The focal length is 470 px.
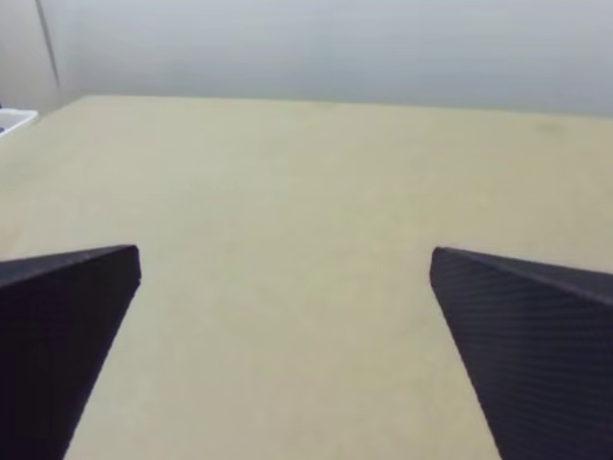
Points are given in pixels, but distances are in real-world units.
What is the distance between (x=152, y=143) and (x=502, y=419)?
0.61 metres

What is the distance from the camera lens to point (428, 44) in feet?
2.13

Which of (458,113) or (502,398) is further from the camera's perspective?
(458,113)

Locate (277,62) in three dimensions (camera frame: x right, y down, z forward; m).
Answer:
(-0.051, -0.296, 0.799)

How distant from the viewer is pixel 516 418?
7.6 cm

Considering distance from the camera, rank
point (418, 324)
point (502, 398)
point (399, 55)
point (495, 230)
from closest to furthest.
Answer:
point (502, 398)
point (418, 324)
point (495, 230)
point (399, 55)

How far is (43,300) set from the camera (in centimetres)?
6.8

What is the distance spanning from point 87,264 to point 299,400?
8.15 inches

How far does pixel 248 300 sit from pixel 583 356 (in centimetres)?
29.6

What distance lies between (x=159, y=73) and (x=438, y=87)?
0.61 m

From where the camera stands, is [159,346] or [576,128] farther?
[576,128]

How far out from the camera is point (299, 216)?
0.42 m

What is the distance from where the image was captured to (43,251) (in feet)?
1.40

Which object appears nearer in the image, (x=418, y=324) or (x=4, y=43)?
(x=418, y=324)

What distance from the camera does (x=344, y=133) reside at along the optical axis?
1.811 ft

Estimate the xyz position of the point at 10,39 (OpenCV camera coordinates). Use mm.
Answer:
(-988, -588, 1241)

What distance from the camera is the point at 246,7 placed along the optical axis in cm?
76.4

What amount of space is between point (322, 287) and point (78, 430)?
0.642 ft

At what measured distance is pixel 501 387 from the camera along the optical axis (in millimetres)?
81

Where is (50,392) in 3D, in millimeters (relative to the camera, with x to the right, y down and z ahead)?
(-43, 30, 69)

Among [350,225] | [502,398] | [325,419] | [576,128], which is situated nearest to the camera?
[502,398]

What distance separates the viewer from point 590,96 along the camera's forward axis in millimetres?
568

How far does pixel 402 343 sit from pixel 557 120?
36.7 centimetres
